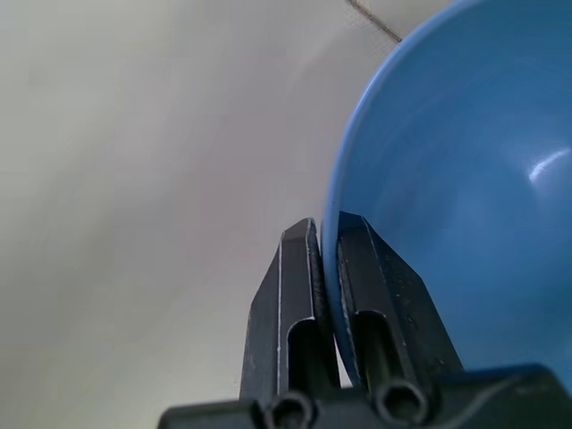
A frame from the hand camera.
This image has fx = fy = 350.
depth of the surface at (278, 300) = 66 millimetres
distance from the surface at (477, 257) to the surface at (537, 208) = 26 millimetres
camera-to-surface at (378, 95) distance = 73 millimetres
